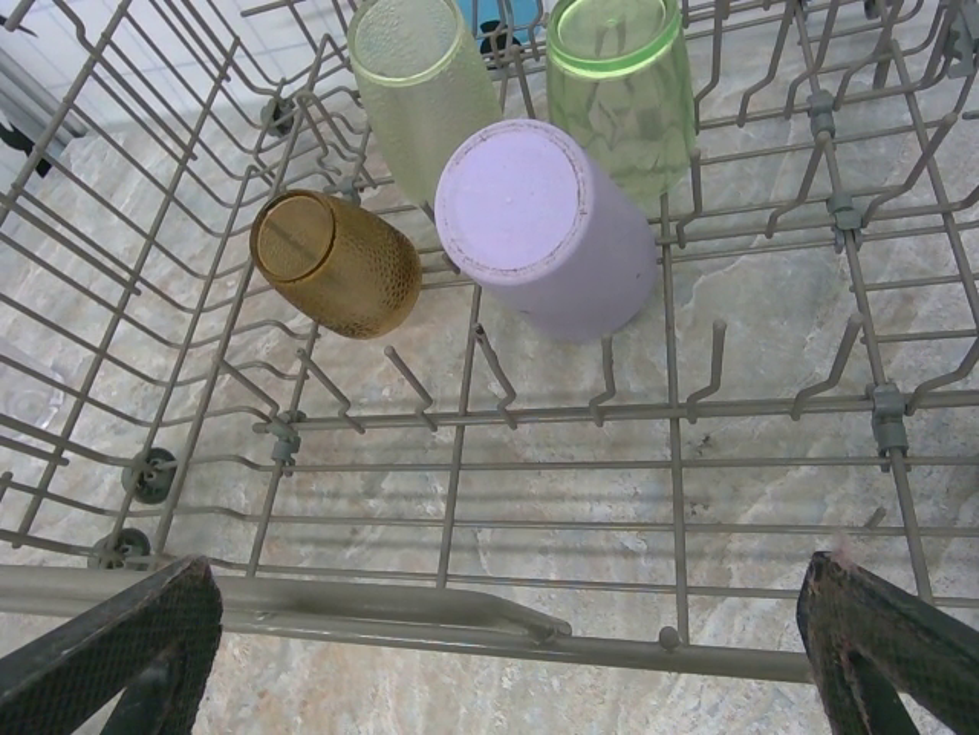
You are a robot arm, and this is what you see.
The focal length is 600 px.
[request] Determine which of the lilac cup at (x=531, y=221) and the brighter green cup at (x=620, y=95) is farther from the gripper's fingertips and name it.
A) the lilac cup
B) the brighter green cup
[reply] B) the brighter green cup
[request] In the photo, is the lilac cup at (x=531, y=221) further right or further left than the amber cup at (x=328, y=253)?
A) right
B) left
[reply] A) right
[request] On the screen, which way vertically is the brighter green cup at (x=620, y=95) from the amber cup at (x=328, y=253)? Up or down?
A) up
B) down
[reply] A) up
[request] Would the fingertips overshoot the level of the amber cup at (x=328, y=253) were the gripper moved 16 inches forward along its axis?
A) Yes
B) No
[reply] A) Yes
